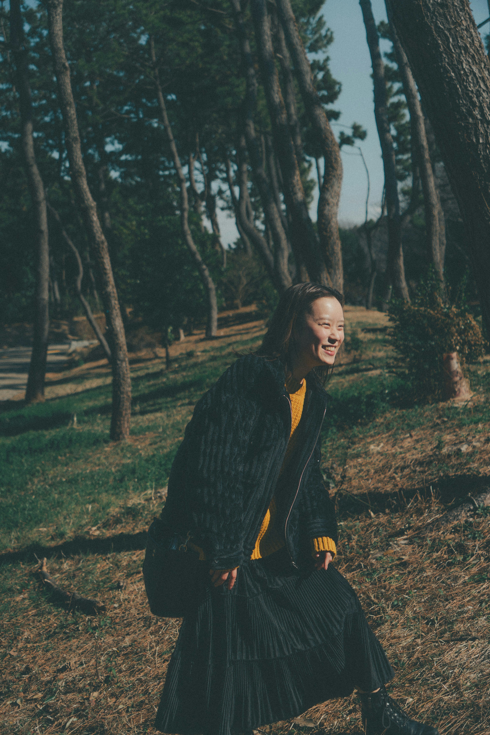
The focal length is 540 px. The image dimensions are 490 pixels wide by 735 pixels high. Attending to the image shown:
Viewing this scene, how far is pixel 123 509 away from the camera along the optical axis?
5910mm

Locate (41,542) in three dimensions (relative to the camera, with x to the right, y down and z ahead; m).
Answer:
(-2.03, 1.75, 5.39)

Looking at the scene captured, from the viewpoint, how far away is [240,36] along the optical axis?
14266 millimetres

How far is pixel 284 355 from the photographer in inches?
84.5

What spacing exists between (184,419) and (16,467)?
3.03 meters

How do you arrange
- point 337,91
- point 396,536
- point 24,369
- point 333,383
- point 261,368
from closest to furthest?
point 261,368, point 396,536, point 333,383, point 337,91, point 24,369

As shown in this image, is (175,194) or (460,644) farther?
(175,194)

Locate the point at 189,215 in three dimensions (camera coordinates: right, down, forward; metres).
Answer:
(-2.39, -6.54, 23.30)

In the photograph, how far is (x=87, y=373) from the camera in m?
26.0

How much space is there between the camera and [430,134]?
25250 millimetres

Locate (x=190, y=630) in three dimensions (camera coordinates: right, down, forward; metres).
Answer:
(-0.20, 0.96, 1.97)

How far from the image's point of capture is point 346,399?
752 cm

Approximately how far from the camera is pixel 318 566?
2.20 meters

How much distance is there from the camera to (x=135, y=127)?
2253 cm

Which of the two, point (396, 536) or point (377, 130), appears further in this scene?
point (377, 130)

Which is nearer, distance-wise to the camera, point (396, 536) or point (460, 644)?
point (460, 644)

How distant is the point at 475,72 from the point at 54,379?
1008 inches

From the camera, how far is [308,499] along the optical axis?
2.25 metres

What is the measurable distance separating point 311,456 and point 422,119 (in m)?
13.5

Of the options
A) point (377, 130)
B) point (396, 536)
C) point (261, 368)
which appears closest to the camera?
point (261, 368)

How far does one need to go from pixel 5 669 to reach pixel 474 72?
4.65 m

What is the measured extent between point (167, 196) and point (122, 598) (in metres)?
27.6

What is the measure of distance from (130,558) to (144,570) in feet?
9.14
